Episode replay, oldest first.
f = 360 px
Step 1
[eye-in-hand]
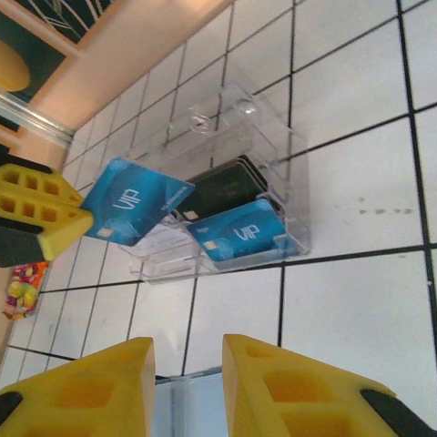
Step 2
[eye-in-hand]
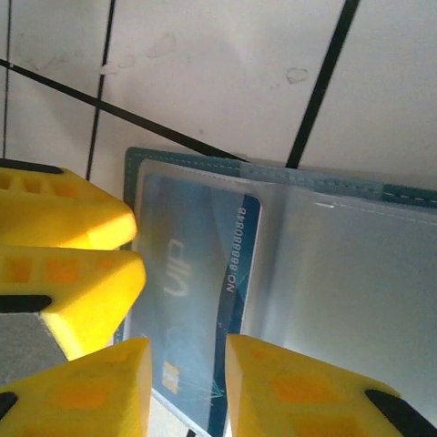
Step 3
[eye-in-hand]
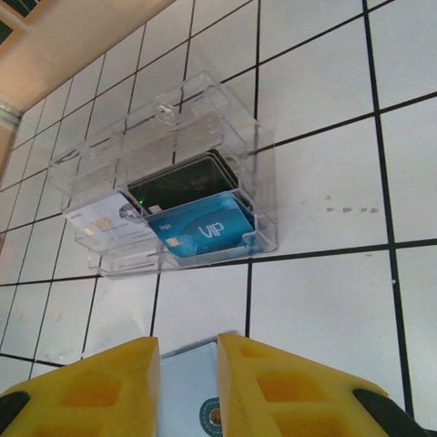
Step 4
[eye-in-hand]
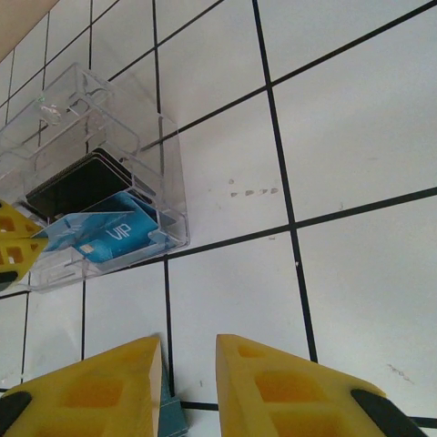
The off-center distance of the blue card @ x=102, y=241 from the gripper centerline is 6.2cm to the left.
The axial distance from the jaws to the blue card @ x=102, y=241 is 17.2cm.
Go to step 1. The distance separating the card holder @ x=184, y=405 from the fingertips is 23.6cm.
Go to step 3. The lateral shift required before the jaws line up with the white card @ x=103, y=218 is 7.4cm to the left.
